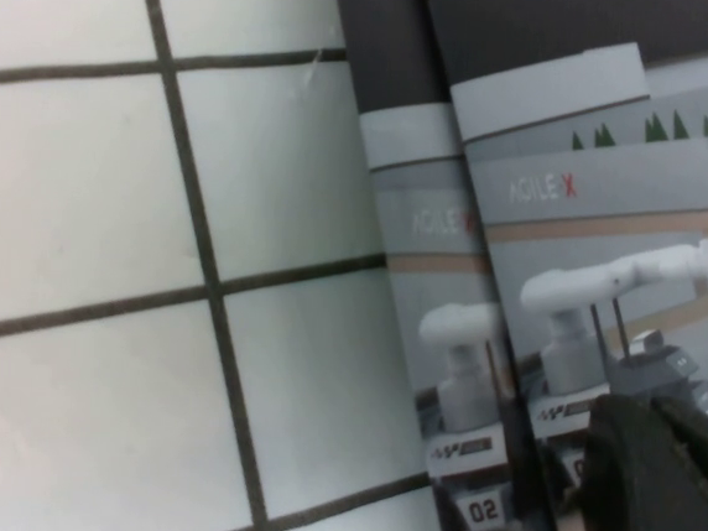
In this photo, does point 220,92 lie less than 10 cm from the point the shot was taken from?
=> no
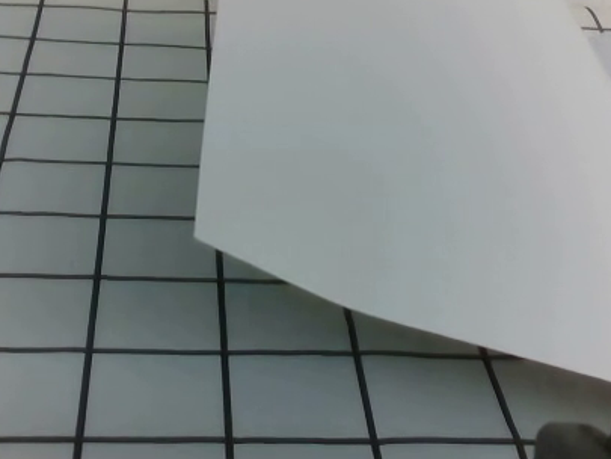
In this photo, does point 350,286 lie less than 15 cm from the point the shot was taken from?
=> no
